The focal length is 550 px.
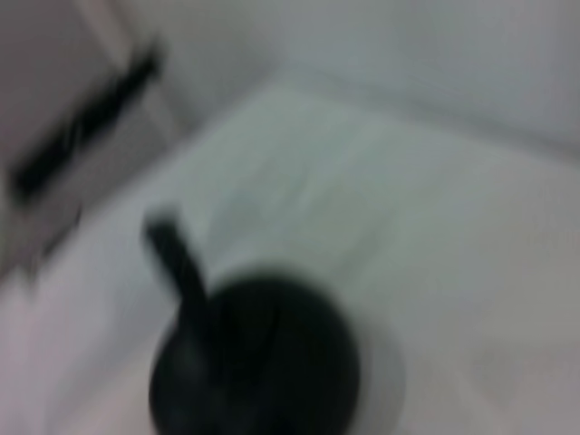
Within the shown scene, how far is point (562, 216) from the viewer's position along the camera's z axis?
36.1 cm

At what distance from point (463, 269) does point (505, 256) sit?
0.090 ft

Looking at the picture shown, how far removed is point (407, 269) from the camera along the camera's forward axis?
1.281ft

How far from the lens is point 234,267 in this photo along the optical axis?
48.6cm

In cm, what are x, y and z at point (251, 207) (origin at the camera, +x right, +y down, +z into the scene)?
(-4.5, -1.2, 54.6)

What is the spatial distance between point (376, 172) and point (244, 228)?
13.6 cm

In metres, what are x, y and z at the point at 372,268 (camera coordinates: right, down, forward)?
(0.056, 0.037, 0.407)

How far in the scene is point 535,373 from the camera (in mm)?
295

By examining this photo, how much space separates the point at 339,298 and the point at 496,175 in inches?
5.95

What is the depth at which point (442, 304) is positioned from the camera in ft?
1.164

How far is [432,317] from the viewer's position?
0.351m

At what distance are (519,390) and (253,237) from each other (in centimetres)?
27.5

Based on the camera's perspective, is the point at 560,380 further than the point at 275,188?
No

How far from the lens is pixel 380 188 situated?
1.544 feet

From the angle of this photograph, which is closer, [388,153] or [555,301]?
[555,301]

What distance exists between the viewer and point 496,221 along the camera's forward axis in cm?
38.4
